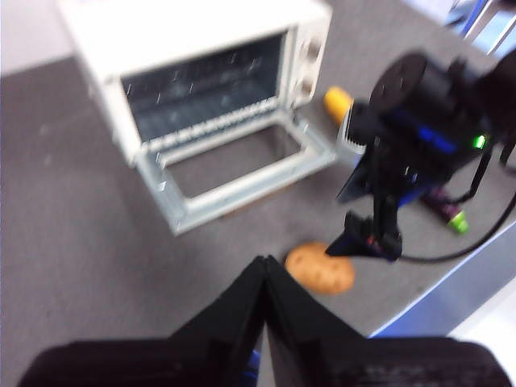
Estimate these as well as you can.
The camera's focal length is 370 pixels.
Question: How far must the end effector move forward until its tips are level with the potato seen at [320, 268]?
(A) 20.8 centimeters (B) 79.3 centimeters (C) 32.5 centimeters (D) 50.8 centimeters
Answer: (C) 32.5 centimeters

Question: How far apart sideways are the gripper tips and the potato seen at [320, 268], and in what direction?
(A) 7.6 centimeters to the right (B) 7.6 centimeters to the left
Answer: (A) 7.6 centimeters to the right

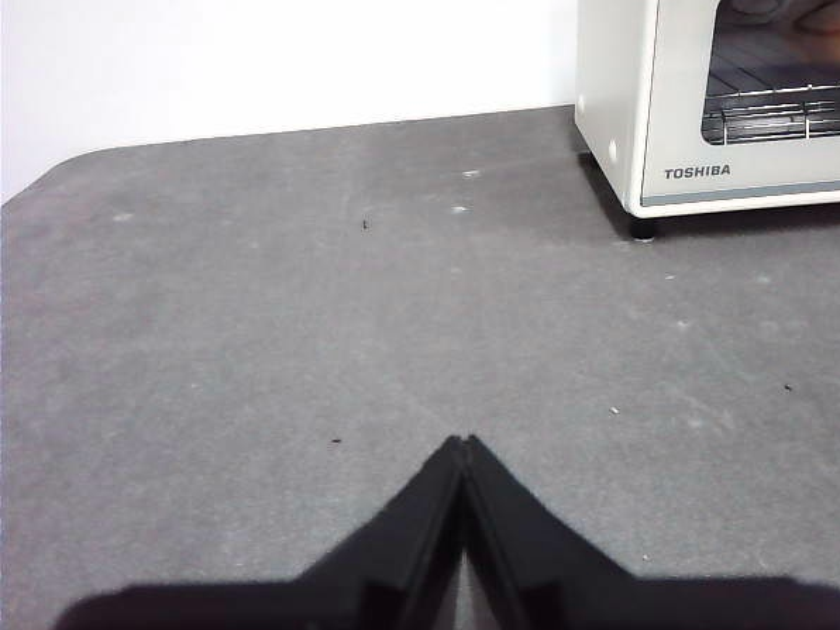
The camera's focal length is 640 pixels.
Question: How far must the end effector move forward until its tips are level with the oven seen at [663, 89]?
(A) 13.4 centimeters (B) 29.2 centimeters
Answer: (B) 29.2 centimeters

Question: How far apart sideways are the gripper tips and the oven seen at [663, 89], and in what direction?
(A) 11.6 centimeters to the right (B) 11.6 centimeters to the left
Answer: (A) 11.6 centimeters to the right

